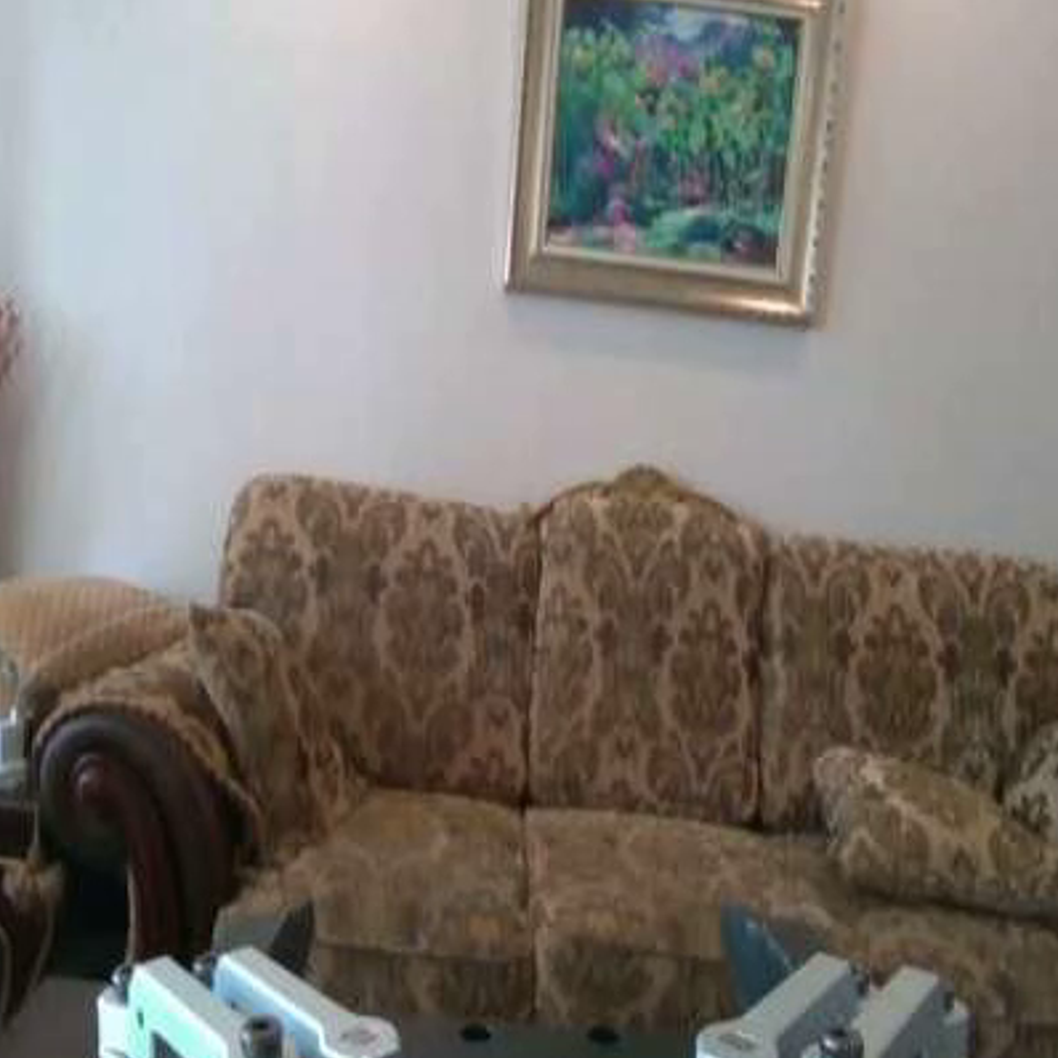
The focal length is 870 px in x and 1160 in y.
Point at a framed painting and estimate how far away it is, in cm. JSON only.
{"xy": [673, 144], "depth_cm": 216.3}
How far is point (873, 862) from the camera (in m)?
1.590
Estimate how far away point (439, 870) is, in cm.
152.6
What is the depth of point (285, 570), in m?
1.972
